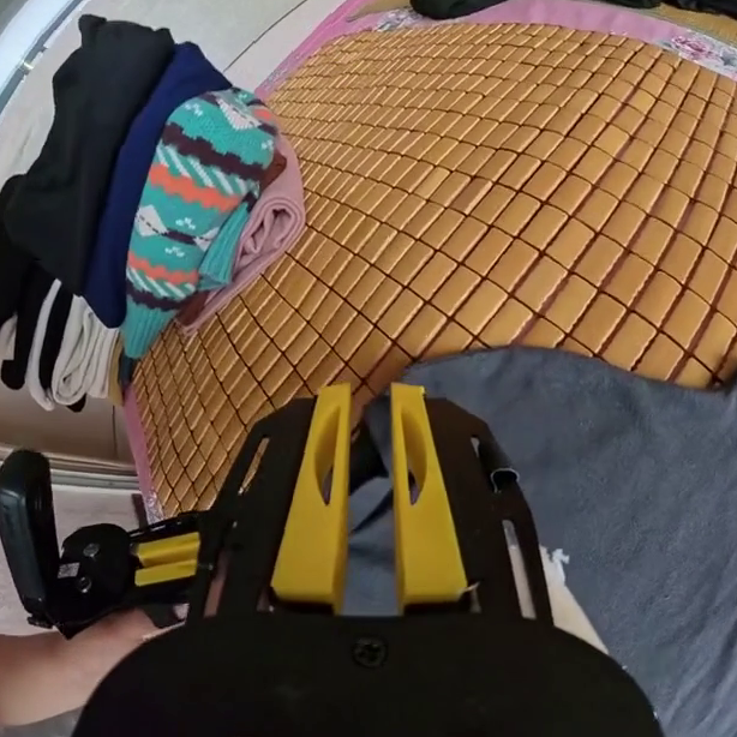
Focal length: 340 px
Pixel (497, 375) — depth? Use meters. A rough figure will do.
Roughly 0.22 m.
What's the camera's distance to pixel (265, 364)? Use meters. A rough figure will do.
It's 0.35 m away.
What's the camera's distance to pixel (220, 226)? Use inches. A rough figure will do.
It's 13 in away.
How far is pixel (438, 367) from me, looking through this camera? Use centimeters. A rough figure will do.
Close to 24 cm.
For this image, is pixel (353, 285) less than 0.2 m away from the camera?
No
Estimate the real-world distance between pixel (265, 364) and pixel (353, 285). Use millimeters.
My estimate is 124 mm.
